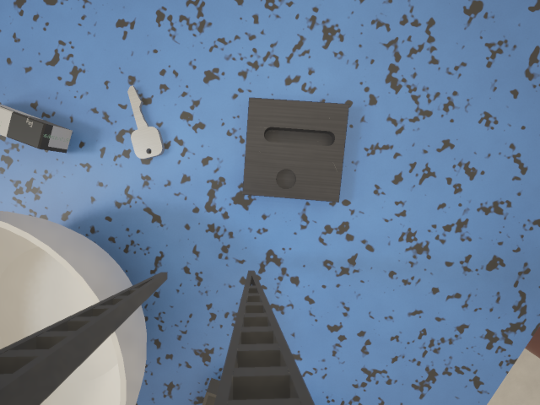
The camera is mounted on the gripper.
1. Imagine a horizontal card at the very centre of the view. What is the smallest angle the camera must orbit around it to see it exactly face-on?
5 degrees
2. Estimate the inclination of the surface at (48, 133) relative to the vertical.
1 degree
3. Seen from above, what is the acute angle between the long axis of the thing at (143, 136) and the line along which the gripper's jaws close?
77 degrees
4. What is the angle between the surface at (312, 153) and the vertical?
90 degrees
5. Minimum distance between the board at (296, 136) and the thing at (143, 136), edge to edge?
2 in
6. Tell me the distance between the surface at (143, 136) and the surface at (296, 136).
4 in
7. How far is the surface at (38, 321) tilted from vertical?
90 degrees
